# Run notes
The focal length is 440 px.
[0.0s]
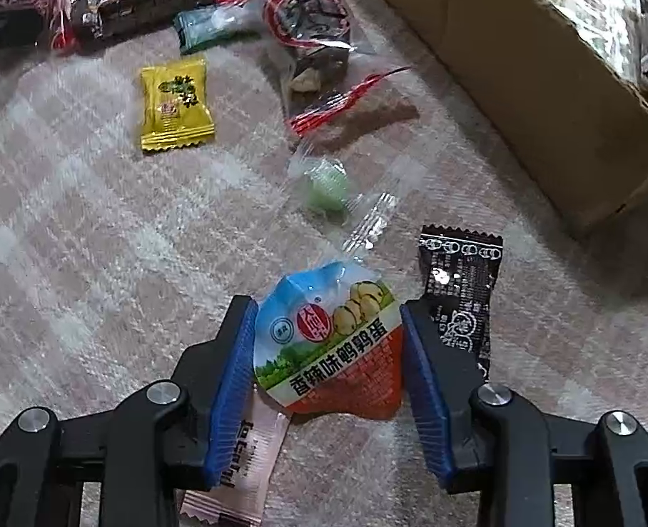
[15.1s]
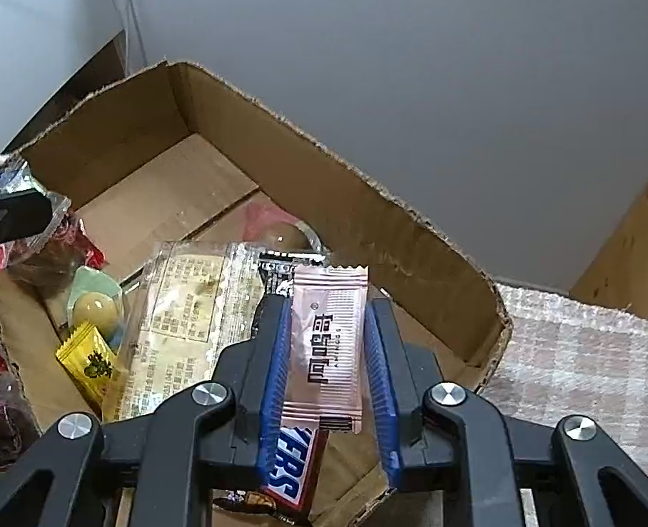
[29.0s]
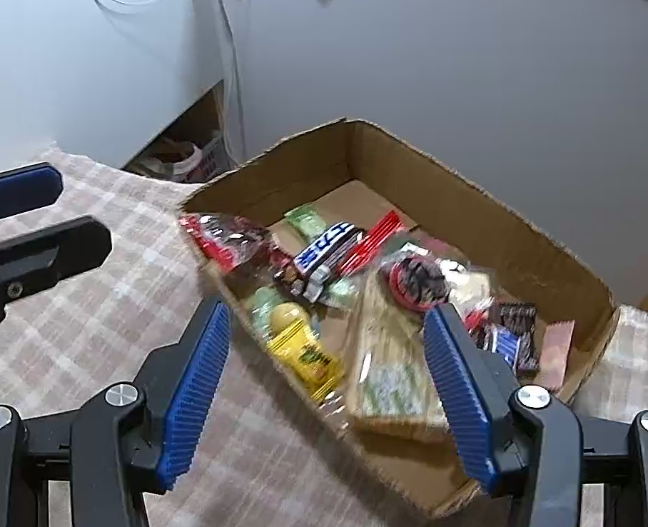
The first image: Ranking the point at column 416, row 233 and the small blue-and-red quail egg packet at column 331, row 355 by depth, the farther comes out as the point at column 416, row 233.
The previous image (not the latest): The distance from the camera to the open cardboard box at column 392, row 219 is 191 mm.
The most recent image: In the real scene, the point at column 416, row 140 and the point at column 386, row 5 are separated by 246 mm, point to point.
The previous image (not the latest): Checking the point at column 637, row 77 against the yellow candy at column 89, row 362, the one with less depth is the yellow candy at column 89, row 362.
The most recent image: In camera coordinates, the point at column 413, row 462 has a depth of 230 mm.
